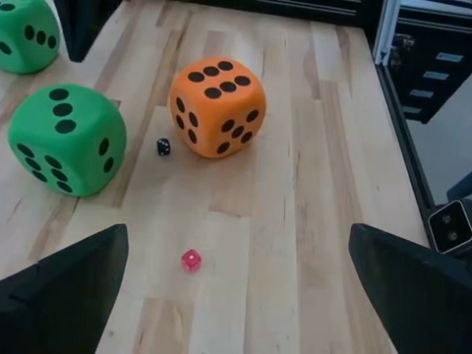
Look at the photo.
If you cut out the green die near 66,127 and the orange die near 216,91 and pasted them in a row keeping their left-to-right order, which would be leftmost, the green die near 66,127 or the orange die near 216,91? The green die
Sweeping the green die near 66,127 away from the orange die near 216,91 means moving it which way in the image, right or left? Left
